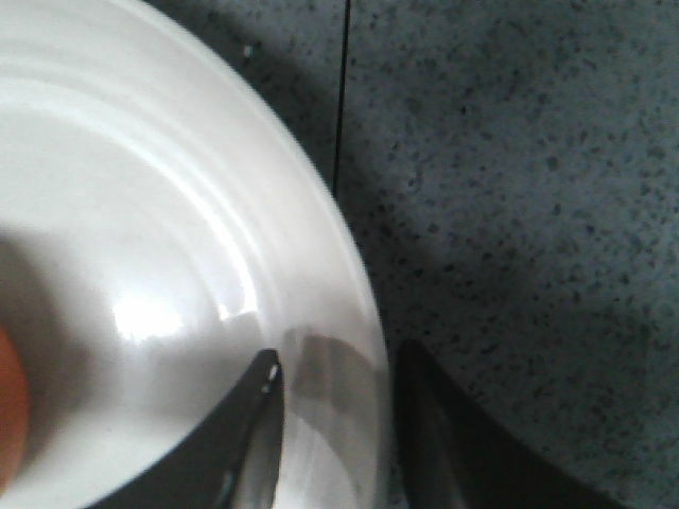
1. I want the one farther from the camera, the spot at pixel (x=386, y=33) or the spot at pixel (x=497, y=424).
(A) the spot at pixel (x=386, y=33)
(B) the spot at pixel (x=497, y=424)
A
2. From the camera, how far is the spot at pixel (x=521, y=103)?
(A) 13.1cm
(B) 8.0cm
A
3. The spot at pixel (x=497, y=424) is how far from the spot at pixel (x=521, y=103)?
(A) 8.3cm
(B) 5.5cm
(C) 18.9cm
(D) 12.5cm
A
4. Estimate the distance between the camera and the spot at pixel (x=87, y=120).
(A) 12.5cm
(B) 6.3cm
A
